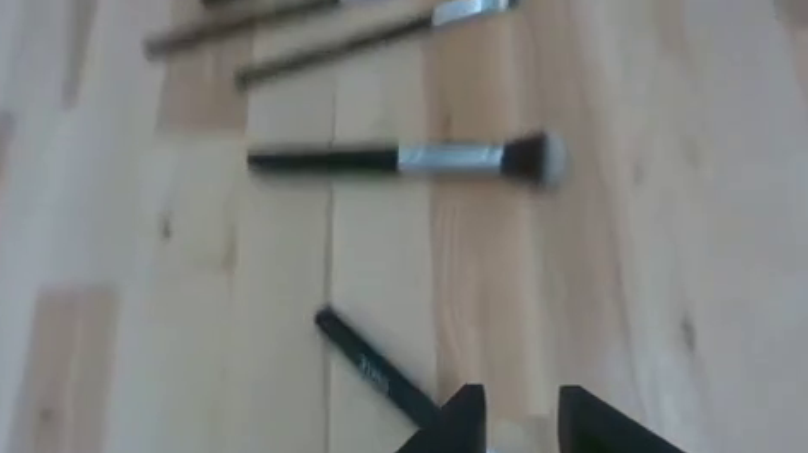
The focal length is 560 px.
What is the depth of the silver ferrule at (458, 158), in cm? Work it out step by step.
Actual span ≈ 4.7 cm
Opposite edges: (398, 158), (502, 158)
Apparent span = 502 - 398 = 104 px
Distance from the camera = focal length * actual span / apparent span = 560 * 4.7 / 104 = 25.3 cm
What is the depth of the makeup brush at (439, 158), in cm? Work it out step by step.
Actual span ≈ 14.5 cm
Opposite edges: (249, 158), (565, 158)
Apparent span = 565 - 249 = 316 px
Distance from the camera = focal length * actual span / apparent span = 560 * 14.5 / 316 = 25.7 cm
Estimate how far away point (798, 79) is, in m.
0.257
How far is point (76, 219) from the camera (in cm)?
25.5
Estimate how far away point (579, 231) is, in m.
0.239
